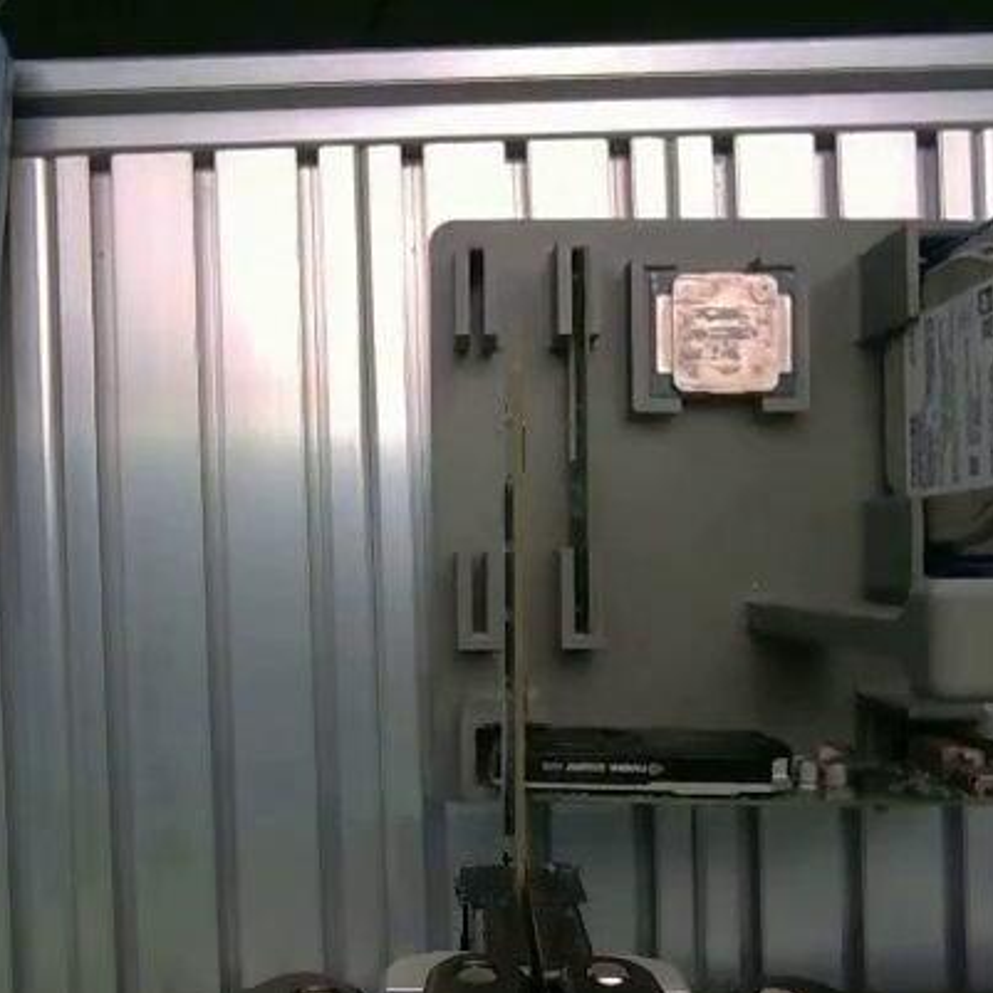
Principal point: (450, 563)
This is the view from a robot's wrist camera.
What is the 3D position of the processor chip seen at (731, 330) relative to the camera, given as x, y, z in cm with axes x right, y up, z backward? (10.1, 8.4, -34.8)
